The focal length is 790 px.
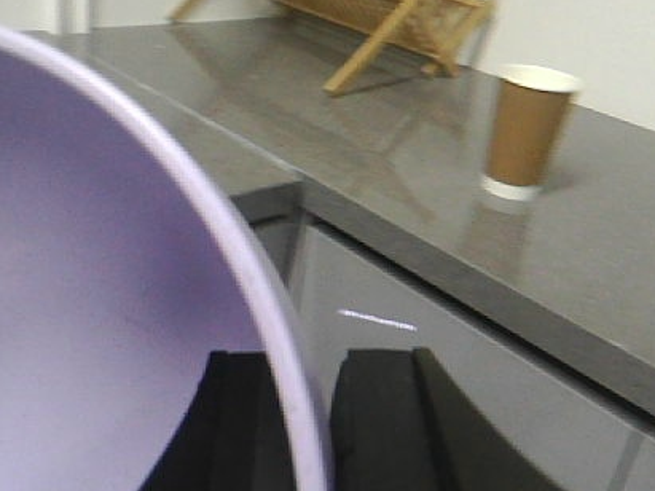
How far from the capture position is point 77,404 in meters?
0.16

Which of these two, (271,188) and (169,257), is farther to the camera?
(271,188)

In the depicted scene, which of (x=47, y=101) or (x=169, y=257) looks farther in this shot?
(x=169, y=257)

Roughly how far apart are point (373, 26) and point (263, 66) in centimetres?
22.2

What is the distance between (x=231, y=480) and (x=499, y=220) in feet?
2.50

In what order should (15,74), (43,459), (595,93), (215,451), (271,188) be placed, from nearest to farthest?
(215,451) < (15,74) < (43,459) < (271,188) < (595,93)

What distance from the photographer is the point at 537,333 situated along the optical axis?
69.6cm

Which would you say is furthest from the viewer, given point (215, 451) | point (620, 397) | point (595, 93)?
point (595, 93)

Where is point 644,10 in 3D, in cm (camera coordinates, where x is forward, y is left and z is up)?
(116.2, -46.8, 34.8)

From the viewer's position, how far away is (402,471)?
9.2 centimetres

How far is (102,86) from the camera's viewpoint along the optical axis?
0.10 meters

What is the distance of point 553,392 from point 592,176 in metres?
0.37

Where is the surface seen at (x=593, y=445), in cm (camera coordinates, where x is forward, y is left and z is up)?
(69.1, -22.6, -17.0)

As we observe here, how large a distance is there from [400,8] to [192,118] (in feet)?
1.21

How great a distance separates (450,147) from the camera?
1.00m

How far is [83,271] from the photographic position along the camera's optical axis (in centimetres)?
15.4

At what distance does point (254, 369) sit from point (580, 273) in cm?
67.9

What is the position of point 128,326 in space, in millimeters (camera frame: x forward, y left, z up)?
(156, 39, -16)

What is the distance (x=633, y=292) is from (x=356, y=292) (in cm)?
27.8

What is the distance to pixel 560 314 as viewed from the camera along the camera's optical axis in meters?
0.67

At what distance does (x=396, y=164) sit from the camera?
0.92m

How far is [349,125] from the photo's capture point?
1024 millimetres

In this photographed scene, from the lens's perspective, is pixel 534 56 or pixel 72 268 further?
pixel 534 56
